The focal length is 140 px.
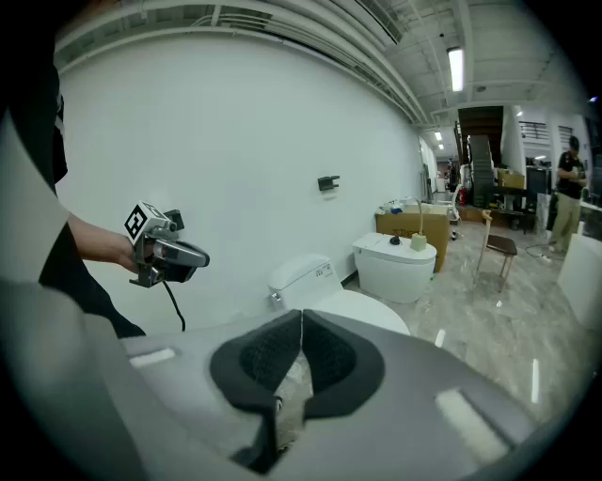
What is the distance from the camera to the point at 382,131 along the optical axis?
5.504 feet

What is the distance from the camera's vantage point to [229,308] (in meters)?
0.85

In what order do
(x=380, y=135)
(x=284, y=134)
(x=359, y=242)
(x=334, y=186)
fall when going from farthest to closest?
(x=380, y=135)
(x=359, y=242)
(x=334, y=186)
(x=284, y=134)

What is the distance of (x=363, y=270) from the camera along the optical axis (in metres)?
1.26

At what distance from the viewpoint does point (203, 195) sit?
69.4 cm

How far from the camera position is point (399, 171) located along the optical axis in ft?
6.91

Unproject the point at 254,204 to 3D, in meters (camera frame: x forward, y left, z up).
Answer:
(0.866, 0.297, 0.228)

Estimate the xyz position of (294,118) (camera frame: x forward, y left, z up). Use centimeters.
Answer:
(91.6, 4.9, 95.4)

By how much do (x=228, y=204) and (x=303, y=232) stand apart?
0.57 m

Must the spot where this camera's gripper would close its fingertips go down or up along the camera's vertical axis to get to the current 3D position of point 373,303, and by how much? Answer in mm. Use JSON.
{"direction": "down", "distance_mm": 276}

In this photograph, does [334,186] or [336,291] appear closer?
[336,291]

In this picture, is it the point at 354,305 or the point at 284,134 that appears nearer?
the point at 354,305

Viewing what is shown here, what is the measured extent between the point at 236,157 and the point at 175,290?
88.5 cm

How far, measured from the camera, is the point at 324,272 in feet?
2.73

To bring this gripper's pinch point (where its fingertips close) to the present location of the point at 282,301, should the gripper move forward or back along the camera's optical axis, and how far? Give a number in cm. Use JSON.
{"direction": "forward", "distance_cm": 57.7}

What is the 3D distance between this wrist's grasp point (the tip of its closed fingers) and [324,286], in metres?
0.77

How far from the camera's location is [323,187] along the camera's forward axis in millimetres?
1104

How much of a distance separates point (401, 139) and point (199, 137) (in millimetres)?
3336

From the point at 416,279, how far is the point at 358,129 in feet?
5.51

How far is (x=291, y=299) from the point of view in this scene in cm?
70.1

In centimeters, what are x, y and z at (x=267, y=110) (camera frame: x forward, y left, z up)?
(79.4, 24.0, 93.1)

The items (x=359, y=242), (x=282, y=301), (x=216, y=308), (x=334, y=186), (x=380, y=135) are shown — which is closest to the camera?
(x=282, y=301)

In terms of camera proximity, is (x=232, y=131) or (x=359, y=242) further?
(x=359, y=242)

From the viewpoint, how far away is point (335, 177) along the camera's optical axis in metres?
1.09

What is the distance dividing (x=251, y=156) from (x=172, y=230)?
0.76 m

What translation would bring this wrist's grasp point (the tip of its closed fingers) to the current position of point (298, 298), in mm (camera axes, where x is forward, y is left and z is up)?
(621, 6, -259)

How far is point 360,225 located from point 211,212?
143.4 cm
